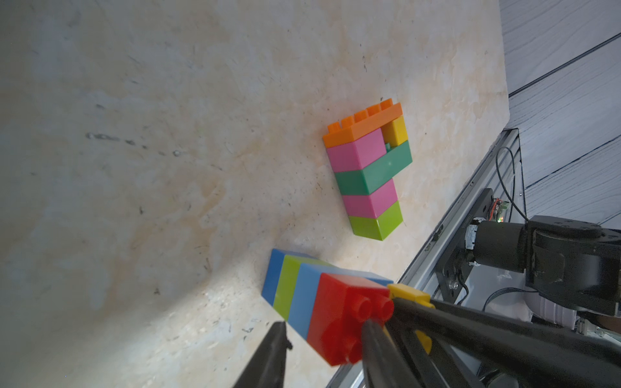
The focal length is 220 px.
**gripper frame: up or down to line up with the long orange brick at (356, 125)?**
Up

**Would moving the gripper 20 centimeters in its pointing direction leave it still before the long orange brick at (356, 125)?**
No

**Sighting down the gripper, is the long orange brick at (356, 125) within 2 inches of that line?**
No

